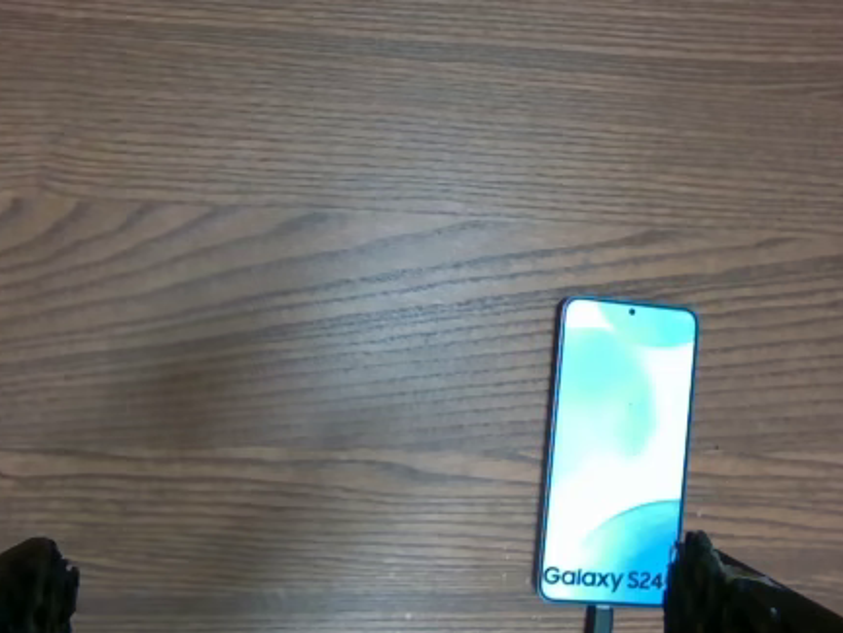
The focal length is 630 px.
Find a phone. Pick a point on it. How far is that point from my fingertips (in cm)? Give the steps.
Where the fingertips would meet: pixel (371, 575), depth: about 9.5 cm
Phone: pixel (620, 415), depth: about 33.0 cm
Forward = object depth - fingertip depth = 33.0 - 9.5 = 23.5 cm
Right of the fingertips: about 12.8 cm
Down from the fingertips: about 0.0 cm
Distance = sqrt(forward^2 + right^2 + down^2) = sqrt(23.5^2 + 12.8^2 + 0.0^2) = 26.8 cm
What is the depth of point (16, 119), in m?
0.31
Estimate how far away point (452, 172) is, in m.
0.33
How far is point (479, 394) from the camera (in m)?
0.33
